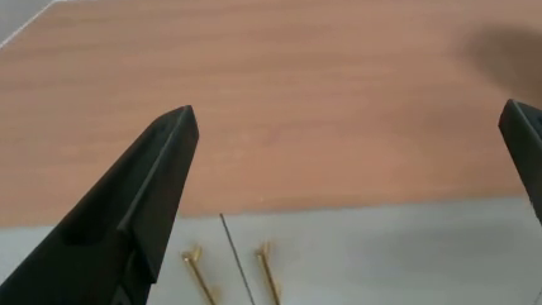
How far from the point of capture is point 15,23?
2.756 feet

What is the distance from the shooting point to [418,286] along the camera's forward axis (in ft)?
1.787

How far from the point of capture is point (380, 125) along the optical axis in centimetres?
46.9

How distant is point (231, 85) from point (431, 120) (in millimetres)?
273

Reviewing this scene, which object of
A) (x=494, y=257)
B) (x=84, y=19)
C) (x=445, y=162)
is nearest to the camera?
(x=445, y=162)

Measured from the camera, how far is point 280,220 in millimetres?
426

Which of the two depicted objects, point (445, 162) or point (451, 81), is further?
point (451, 81)

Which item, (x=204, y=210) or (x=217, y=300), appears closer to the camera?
(x=204, y=210)

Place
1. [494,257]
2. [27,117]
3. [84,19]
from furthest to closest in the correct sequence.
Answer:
[84,19] > [27,117] > [494,257]

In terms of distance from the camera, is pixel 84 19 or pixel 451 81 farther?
pixel 84 19

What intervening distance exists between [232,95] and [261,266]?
22.4cm

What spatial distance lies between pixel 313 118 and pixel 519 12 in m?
0.446

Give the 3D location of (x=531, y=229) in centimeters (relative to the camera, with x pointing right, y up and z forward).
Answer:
(29.8, -8.9, 44.5)

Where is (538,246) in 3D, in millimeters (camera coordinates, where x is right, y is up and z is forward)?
(327, -115, 473)

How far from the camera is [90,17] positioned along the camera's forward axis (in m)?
0.843

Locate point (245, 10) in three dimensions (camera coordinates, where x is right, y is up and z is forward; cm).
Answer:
(-4.7, 26.8, 78.0)

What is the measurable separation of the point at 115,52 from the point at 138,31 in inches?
3.06

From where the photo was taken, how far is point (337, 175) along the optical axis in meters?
0.421

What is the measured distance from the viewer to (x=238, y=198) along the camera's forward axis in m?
0.418

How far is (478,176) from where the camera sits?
1.281ft

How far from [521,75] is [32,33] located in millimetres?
839

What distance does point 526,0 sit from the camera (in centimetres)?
67.9

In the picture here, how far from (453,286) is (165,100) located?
0.466 meters
